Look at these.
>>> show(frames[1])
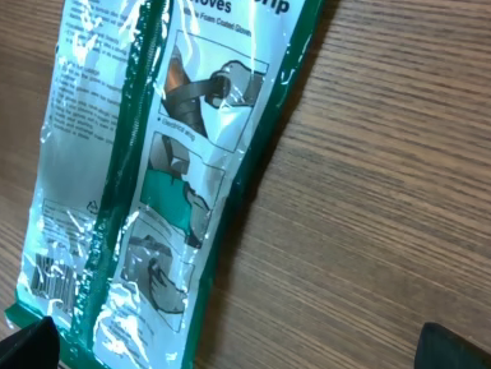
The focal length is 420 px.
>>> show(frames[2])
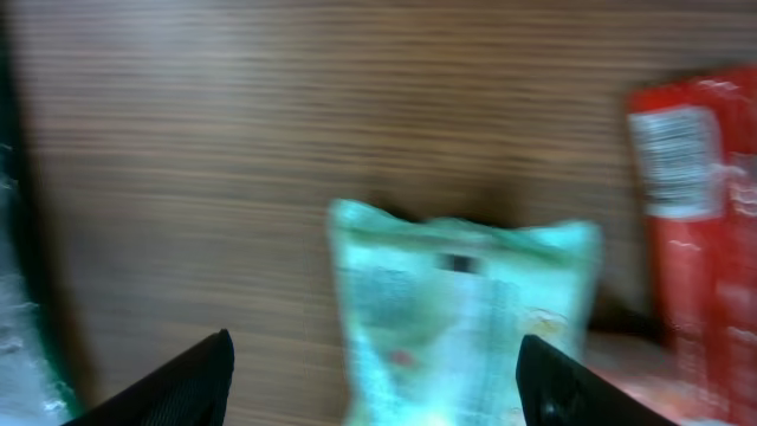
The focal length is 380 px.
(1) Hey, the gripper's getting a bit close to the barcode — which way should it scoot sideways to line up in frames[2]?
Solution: right
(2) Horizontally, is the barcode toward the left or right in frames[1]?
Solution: left
